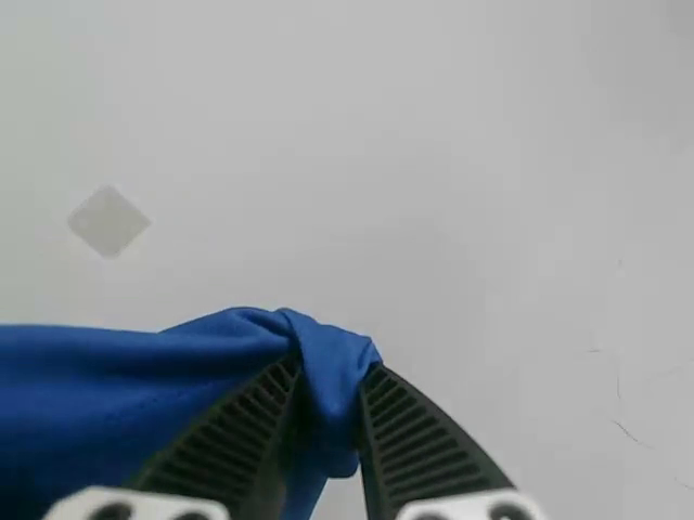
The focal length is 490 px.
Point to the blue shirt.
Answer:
(130, 380)

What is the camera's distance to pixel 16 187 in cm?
41.6
